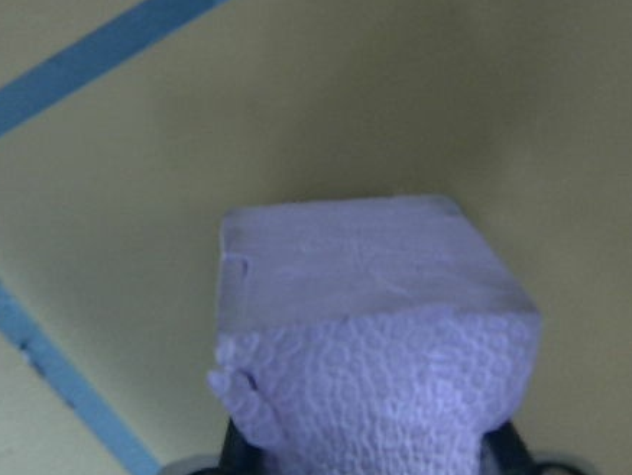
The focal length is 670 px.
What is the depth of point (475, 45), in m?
0.174
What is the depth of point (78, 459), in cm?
20.8
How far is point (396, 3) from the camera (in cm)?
16.9
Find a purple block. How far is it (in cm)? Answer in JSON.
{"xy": [378, 346], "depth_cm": 11.7}
